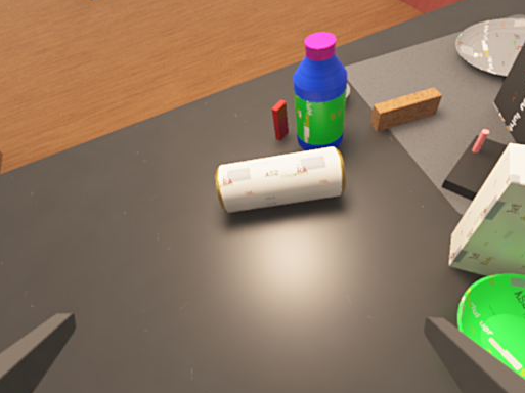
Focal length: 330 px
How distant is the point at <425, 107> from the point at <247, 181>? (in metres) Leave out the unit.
0.248

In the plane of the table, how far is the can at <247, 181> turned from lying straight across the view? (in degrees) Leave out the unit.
5

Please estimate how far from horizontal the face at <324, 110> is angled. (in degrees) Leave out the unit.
90

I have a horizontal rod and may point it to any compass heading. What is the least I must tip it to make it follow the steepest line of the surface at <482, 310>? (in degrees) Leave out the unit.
35

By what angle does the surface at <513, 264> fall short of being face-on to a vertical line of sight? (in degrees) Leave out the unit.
90

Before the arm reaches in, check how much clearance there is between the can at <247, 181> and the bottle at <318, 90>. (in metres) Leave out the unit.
0.029

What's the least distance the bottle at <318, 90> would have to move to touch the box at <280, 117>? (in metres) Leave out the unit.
0.013

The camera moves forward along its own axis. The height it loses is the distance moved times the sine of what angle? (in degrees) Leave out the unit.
52

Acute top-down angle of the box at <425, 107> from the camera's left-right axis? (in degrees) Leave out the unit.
15

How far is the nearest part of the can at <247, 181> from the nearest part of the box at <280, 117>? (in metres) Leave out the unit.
0.062

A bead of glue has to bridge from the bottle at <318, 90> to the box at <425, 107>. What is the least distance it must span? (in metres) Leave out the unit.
0.040

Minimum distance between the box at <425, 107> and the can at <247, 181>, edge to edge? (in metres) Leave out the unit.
0.085

